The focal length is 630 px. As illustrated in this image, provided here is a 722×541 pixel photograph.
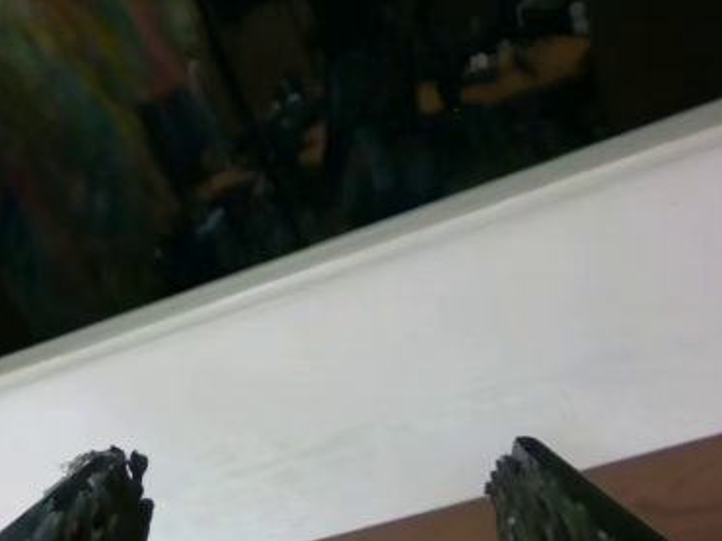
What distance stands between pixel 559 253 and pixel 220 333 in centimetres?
38.6

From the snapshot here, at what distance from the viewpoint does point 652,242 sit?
69.5 cm

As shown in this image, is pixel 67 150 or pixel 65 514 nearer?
pixel 65 514

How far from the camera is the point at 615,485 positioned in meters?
0.774

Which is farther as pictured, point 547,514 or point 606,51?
point 606,51

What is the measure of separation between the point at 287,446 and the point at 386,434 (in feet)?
0.408

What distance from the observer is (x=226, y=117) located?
71.8cm

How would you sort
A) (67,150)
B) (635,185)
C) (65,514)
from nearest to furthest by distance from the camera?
(65,514) → (635,185) → (67,150)

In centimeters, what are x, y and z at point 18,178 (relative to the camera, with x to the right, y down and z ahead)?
(-41.7, -11.2, 73.1)

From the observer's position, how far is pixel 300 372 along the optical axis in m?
0.746

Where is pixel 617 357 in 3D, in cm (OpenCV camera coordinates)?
(29.0, 9.9, 74.7)

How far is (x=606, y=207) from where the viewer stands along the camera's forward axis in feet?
2.230

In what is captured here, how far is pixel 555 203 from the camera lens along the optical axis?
677mm

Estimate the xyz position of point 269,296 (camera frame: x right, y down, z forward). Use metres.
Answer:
(-0.105, 0.030, 0.711)

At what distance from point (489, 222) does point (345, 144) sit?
0.611 ft

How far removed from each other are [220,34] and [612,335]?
55.2 cm

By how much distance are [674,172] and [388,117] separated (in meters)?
0.300

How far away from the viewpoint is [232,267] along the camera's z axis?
77.6 centimetres

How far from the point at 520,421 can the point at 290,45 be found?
1.687 feet

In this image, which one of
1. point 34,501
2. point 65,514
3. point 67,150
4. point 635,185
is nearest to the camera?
point 65,514

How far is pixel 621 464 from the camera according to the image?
31.50 inches

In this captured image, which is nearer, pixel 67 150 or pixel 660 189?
pixel 660 189

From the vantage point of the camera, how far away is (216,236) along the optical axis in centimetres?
76.4
